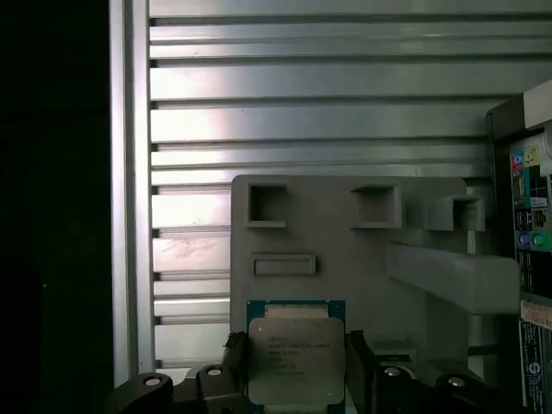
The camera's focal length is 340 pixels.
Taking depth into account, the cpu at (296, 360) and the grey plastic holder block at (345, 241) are 0.172 m apart.
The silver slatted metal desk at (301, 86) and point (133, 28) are 0.167 m apart.
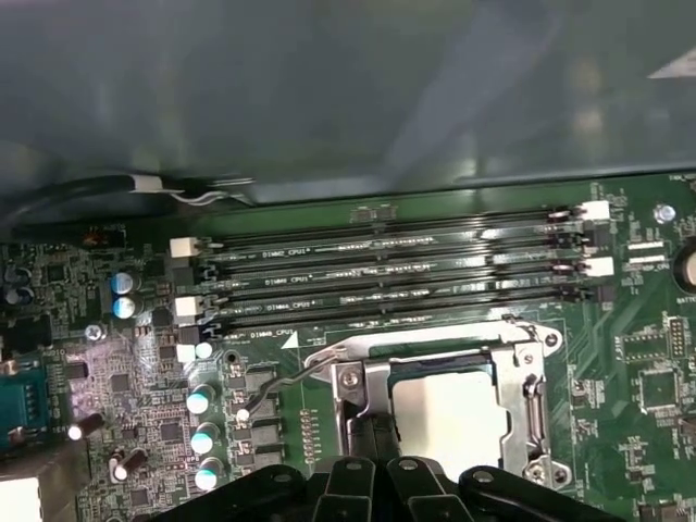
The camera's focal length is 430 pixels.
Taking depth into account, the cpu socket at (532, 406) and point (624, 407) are 0.044 m apart.
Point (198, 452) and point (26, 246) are 0.102 m apart.
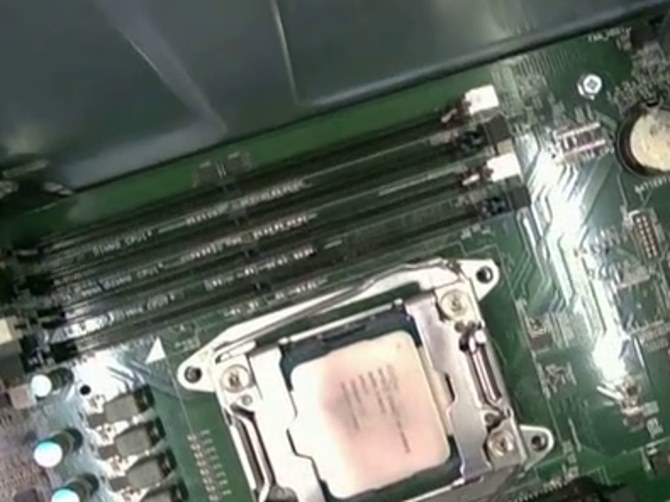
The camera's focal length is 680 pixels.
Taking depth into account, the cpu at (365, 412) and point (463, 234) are 0.063 m apart.
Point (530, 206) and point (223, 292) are 0.100 m apart.
